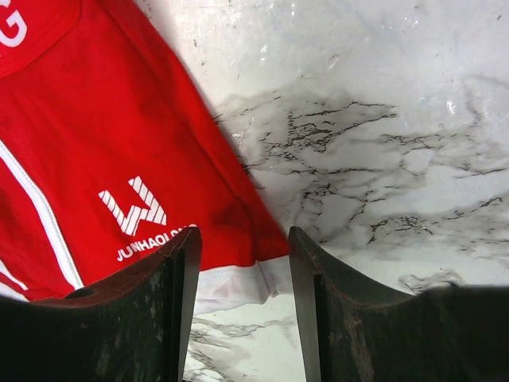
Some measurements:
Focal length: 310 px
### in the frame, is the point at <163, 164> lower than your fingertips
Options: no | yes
no

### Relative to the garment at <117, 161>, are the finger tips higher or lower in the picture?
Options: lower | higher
lower

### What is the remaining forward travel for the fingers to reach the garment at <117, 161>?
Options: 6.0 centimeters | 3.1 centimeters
3.1 centimeters

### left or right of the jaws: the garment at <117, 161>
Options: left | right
left

